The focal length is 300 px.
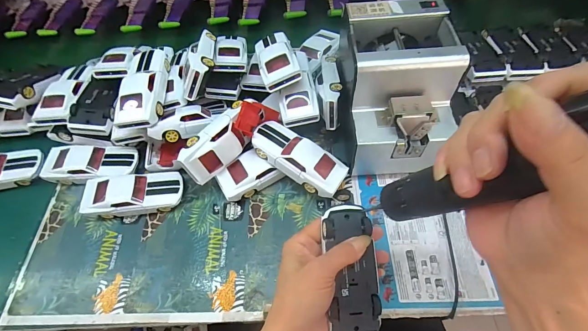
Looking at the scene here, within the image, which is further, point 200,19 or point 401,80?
point 200,19

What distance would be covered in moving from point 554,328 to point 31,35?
897 millimetres

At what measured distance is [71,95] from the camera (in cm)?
43.5

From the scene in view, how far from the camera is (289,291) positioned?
0.274 meters

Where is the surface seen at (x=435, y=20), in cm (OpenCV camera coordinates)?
(17.8, -18.3, 38.2)

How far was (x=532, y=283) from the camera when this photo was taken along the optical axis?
6.78 inches

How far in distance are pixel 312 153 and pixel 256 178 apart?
0.081 metres

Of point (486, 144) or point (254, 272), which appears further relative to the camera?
point (254, 272)

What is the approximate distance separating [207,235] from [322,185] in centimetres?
16.2

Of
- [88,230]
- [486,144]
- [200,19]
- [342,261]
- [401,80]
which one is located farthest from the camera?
[200,19]

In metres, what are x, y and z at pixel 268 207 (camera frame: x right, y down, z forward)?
(-0.035, 0.057, 0.408)

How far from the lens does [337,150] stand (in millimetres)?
456

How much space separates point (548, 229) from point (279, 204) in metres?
0.301

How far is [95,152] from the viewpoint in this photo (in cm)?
43.3

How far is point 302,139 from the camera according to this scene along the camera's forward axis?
393mm

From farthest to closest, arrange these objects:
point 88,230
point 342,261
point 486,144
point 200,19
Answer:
point 200,19 → point 88,230 → point 342,261 → point 486,144

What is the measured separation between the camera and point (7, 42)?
62.6 cm

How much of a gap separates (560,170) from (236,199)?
337 millimetres

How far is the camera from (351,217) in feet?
1.059

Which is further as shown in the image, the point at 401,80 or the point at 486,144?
the point at 401,80

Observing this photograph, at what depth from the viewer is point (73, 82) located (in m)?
0.451

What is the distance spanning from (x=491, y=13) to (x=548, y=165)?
3.834ft

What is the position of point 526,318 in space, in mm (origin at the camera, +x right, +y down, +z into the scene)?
(149, 99, 195)
